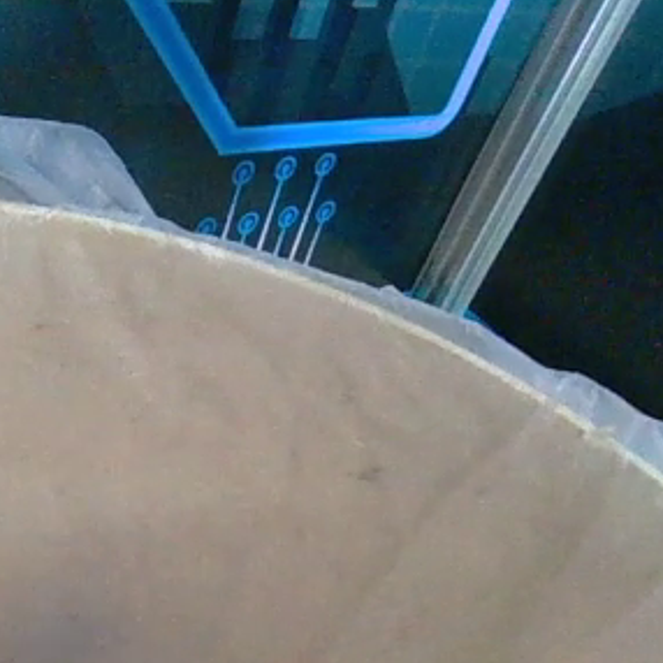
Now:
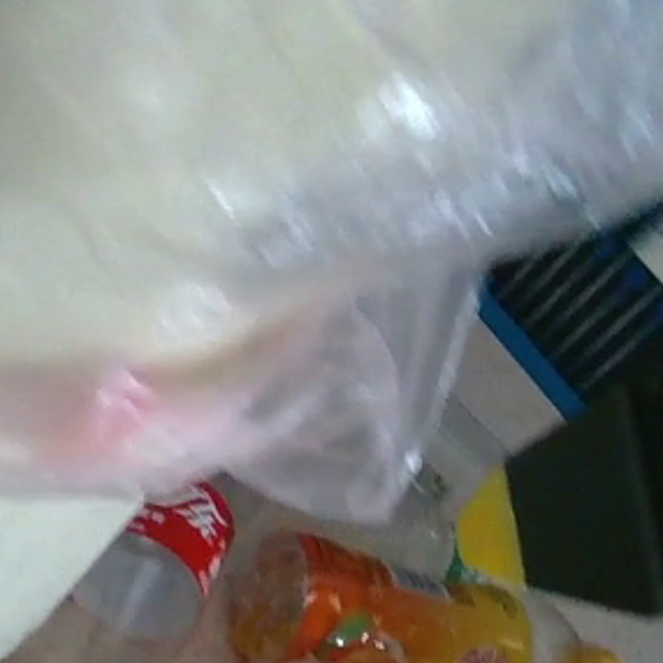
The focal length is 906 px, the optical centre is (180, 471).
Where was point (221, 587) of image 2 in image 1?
out of view
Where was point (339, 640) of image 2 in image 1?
out of view
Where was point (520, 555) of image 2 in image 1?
out of view
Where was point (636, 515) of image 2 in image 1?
out of view
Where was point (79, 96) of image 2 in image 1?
out of view
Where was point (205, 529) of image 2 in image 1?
out of view
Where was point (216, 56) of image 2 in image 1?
out of view
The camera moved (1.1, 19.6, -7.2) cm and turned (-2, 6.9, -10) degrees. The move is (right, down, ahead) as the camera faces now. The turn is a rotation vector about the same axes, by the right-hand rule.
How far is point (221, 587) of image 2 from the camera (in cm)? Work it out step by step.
Match in image 1: out of view, so can't triangulate
Depth: about 43.2 cm
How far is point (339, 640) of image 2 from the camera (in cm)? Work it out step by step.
Match in image 1: out of view, so can't triangulate
Depth: about 37.5 cm
